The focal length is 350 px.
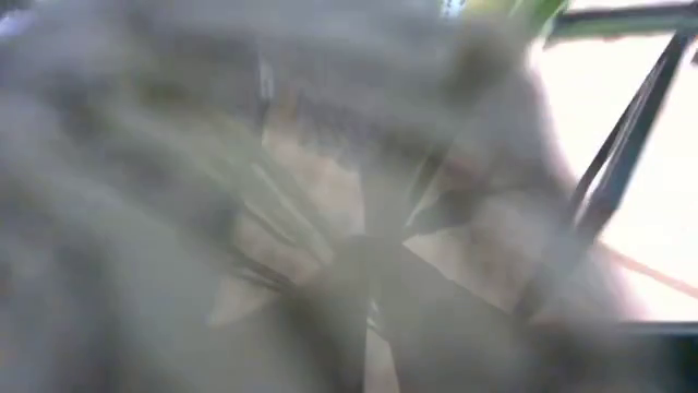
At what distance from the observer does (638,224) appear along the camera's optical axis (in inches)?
7.58

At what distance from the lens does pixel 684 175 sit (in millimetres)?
210

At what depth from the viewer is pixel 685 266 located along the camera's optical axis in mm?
176

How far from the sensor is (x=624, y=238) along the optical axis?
0.189 metres

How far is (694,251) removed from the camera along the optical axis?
181 millimetres

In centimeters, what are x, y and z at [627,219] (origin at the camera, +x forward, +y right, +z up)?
(19.5, 15.6, -1.5)

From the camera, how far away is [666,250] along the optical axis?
182 millimetres

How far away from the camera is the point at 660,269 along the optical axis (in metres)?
0.177

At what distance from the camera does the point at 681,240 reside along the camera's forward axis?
0.185 m

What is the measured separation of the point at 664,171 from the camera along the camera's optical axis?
0.695 feet

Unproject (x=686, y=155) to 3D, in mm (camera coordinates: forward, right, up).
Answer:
(218, 210, 23)
